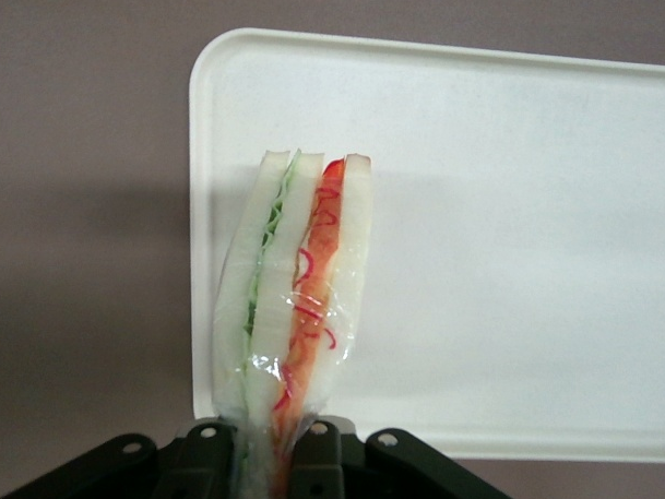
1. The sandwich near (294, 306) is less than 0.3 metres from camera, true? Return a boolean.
True
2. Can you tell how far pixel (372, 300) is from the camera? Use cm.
Roughly 28.3 centimetres
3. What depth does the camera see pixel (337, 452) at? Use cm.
Roughly 10.7 centimetres
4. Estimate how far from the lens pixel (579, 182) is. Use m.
Roughly 0.271 metres
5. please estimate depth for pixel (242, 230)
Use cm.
Roughly 14.9 centimetres
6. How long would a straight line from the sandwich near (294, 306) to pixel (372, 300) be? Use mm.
Roughly 157 millimetres
